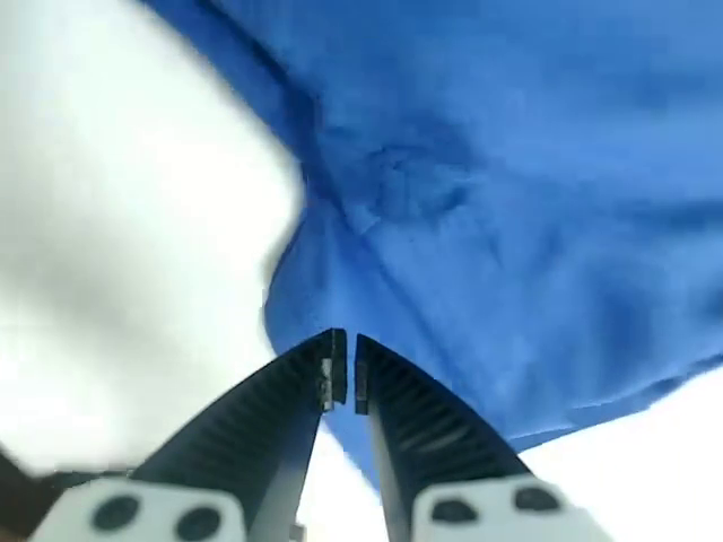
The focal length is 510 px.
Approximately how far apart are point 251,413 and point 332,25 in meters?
0.095

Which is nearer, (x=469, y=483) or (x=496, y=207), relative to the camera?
(x=469, y=483)

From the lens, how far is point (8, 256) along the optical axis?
16.2 cm

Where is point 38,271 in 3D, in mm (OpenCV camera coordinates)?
(-108, 0, 164)

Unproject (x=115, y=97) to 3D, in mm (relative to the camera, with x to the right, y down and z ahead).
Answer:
(-71, -48, 140)

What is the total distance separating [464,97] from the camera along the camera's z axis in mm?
137

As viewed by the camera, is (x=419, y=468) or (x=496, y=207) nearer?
(x=419, y=468)

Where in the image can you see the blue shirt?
[508,226]

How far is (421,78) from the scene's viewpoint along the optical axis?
135 millimetres

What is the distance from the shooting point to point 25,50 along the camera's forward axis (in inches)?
5.29

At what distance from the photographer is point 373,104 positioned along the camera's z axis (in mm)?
139

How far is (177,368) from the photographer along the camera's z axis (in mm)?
180

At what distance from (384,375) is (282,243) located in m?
0.064

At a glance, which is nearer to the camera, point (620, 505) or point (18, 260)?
point (18, 260)

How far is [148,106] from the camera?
0.141 metres

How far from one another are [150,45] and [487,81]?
89 millimetres

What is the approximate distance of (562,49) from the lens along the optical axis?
0.132m

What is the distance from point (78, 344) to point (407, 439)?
0.137m
